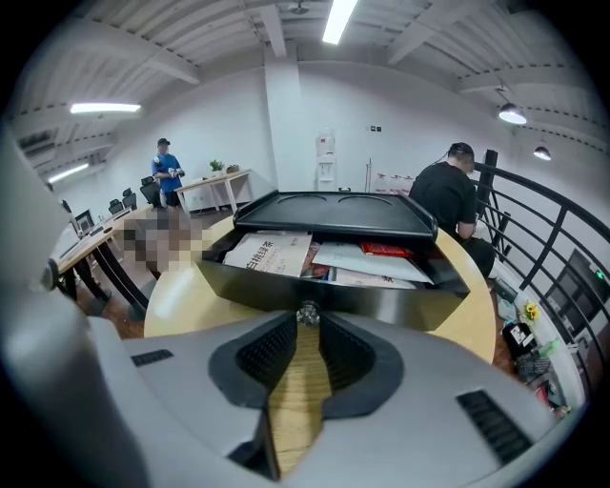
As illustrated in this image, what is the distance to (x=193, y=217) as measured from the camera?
2602mm

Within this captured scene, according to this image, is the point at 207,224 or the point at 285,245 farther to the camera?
the point at 207,224

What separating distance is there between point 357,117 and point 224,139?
2.481m

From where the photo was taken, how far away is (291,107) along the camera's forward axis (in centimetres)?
182.4

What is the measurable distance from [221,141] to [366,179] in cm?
290.7

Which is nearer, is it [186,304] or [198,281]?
[186,304]

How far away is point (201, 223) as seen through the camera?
7.559ft

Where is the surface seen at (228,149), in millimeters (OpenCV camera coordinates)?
(-1498, -1763, 2287)

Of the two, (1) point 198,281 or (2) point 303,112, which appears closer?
(1) point 198,281

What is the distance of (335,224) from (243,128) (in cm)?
307.3

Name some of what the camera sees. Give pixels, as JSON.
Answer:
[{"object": "small metal knob", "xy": [305, 312]}]

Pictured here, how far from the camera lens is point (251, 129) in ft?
6.999

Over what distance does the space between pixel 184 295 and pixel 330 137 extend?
8.552 feet

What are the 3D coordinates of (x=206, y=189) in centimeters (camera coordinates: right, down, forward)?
(-215.2, -111.9, 263.7)

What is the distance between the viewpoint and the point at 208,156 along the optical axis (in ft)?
7.614

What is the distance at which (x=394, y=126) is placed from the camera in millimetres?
2017

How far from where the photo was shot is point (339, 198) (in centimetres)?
20.0

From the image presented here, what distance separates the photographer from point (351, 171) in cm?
251.4
